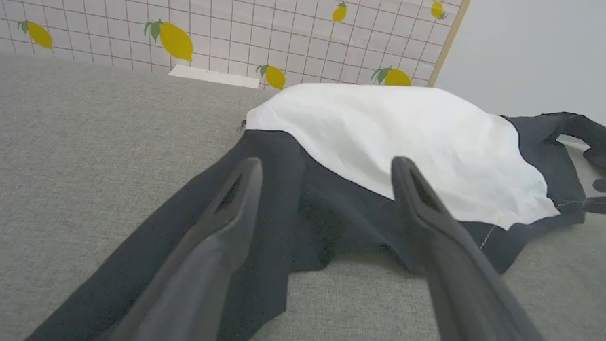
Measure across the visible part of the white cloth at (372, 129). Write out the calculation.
True size ≈ 26.3 cm
Edge pixels: (272, 98), (546, 185)
Apparent size = sqrt((546 - 272)^2 + (185 - 98)^2) = 287 px
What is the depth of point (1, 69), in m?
0.32
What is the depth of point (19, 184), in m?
0.20
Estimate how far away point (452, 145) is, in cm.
28.5
